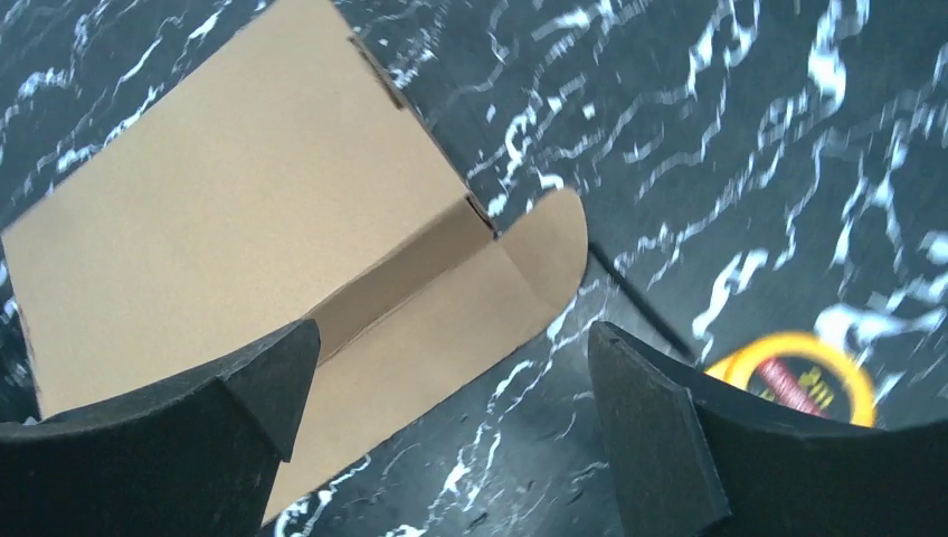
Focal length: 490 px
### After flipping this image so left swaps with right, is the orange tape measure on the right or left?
left

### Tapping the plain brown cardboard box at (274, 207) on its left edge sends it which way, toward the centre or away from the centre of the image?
toward the centre

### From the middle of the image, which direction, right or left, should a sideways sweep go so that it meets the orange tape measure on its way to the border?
right

